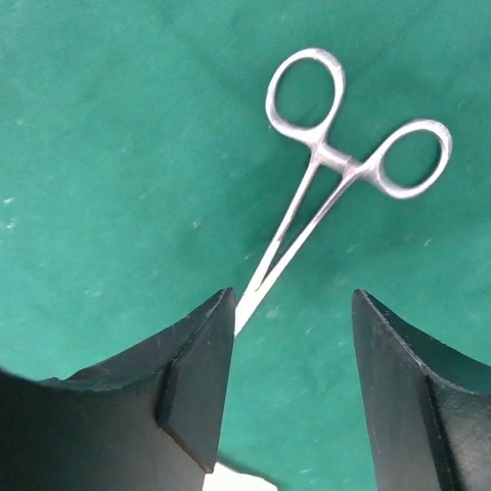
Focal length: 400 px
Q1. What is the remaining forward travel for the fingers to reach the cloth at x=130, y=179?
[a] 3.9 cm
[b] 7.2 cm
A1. [a]

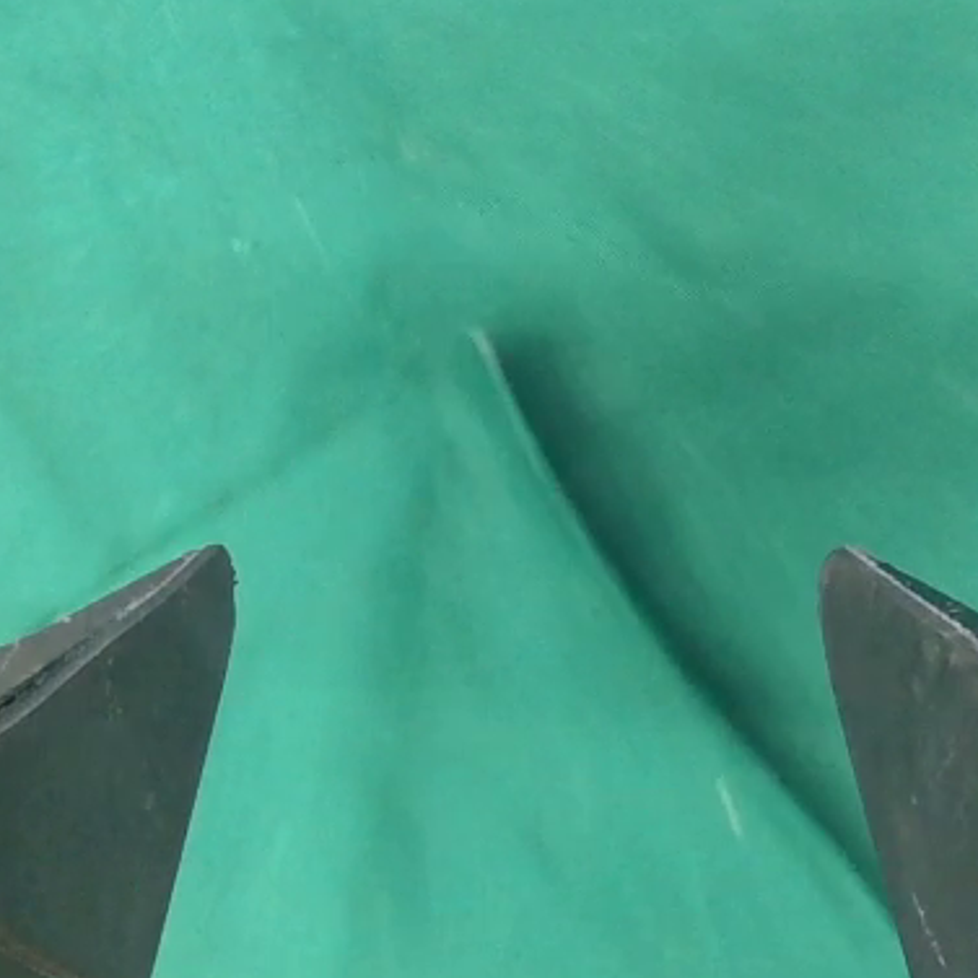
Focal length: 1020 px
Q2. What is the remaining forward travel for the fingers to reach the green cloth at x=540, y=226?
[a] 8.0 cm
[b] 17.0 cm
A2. [a]

